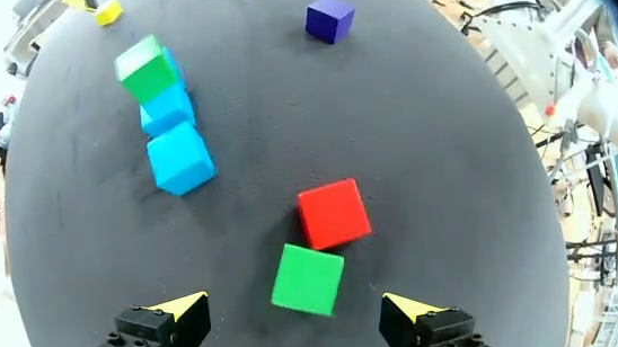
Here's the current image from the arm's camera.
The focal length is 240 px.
the green cube at (x=309, y=273) how wide
No need to be exact.

1 inch

teleop here, will the red cube at (x=332, y=210) fit between the pads at 3 inches open? True or false?

True

